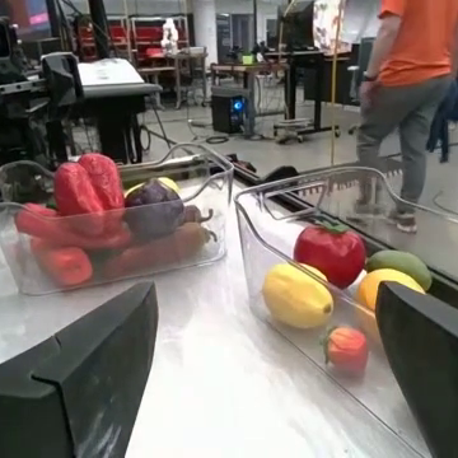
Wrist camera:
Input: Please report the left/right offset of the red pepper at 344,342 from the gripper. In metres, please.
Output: right 0.081 m
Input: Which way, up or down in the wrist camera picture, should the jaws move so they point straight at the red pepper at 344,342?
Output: down
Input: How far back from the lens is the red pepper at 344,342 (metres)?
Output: roughly 0.321 m
